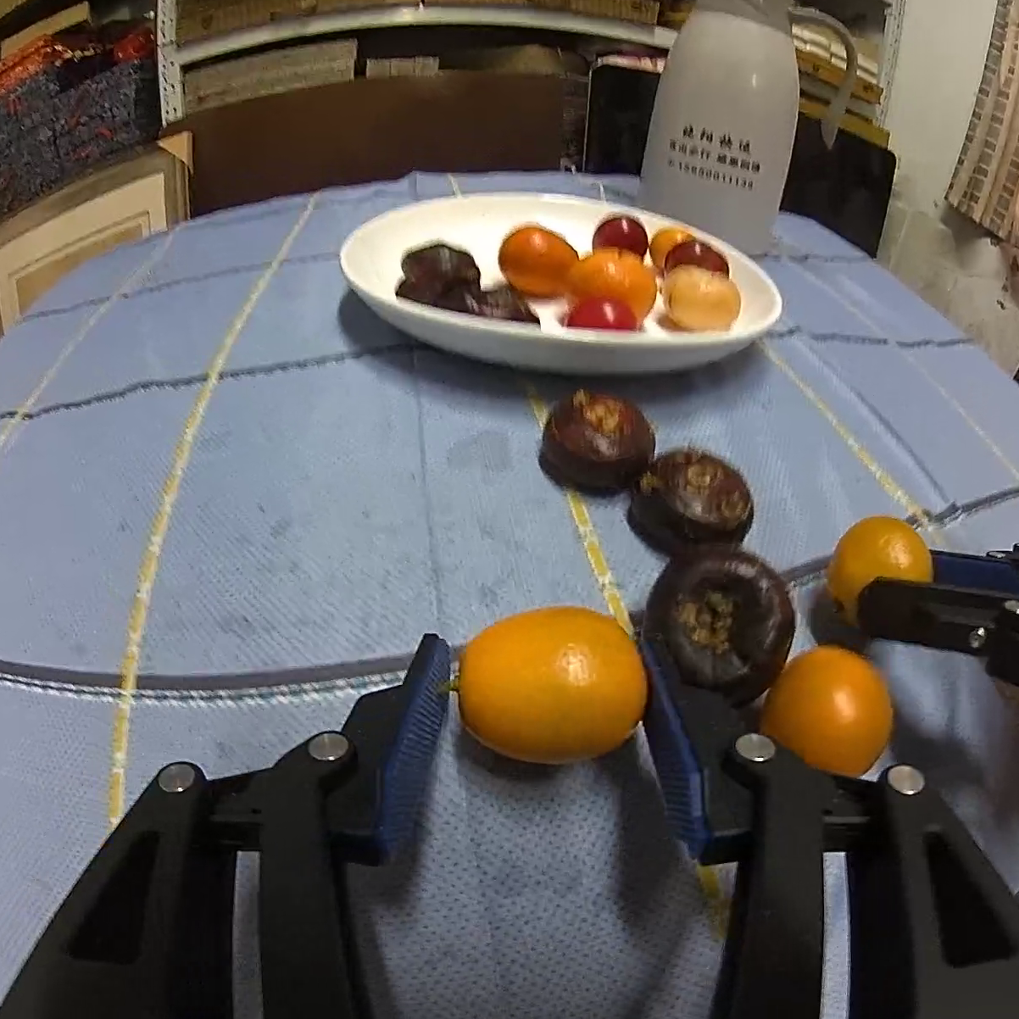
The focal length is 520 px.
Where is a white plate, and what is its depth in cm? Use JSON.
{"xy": [474, 224], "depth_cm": 33.8}
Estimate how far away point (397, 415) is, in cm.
20.8
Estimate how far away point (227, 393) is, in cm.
21.4
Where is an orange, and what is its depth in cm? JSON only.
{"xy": [549, 682], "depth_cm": 9.8}
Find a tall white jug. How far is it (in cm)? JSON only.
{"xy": [724, 120], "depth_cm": 32.2}
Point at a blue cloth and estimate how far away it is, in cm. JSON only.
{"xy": [361, 492], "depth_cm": 17.9}
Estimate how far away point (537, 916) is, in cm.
9.5
